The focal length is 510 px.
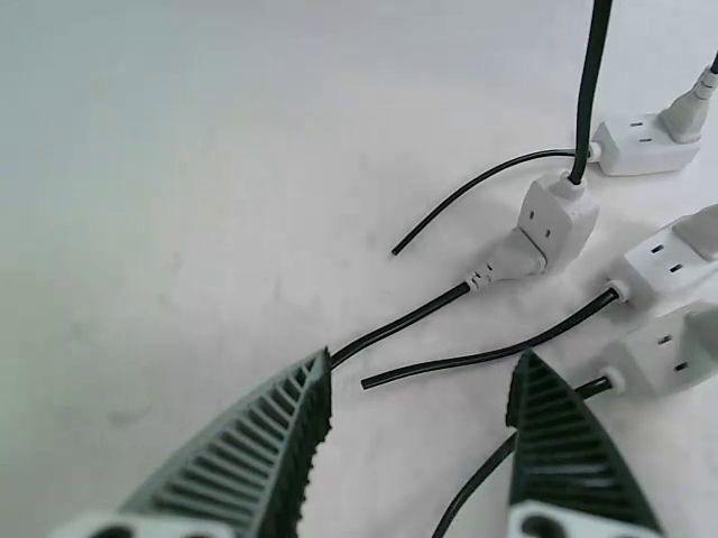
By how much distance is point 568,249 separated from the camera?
0.211 m

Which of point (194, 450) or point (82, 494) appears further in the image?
point (82, 494)

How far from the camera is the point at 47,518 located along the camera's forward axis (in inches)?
7.22

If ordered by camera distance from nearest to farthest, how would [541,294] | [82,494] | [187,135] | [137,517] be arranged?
[137,517]
[82,494]
[541,294]
[187,135]

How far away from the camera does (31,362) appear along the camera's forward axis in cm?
20.7

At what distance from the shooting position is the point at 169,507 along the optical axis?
8.3 cm

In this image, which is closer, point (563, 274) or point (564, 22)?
point (563, 274)

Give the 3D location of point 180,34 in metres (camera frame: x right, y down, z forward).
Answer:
(-0.091, -0.124, 0.277)

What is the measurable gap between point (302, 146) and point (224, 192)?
44mm

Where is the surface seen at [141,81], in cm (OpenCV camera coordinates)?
(-10.6, -9.4, 26.4)

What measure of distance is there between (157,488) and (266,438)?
0.067 feet

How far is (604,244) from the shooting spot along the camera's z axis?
0.747 feet

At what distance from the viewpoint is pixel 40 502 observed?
186 millimetres

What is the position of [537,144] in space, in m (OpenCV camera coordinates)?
(0.092, -0.058, 0.248)

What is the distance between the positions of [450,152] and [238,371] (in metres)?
0.141

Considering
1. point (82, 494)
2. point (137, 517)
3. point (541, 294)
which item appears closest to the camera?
point (137, 517)

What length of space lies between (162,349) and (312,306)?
0.208 feet

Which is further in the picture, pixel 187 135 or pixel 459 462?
pixel 187 135

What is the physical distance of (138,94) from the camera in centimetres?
26.0

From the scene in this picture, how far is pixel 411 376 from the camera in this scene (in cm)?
20.4

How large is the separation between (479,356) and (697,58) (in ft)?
0.683

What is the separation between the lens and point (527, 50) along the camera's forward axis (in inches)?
10.68

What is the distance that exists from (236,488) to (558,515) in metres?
0.051
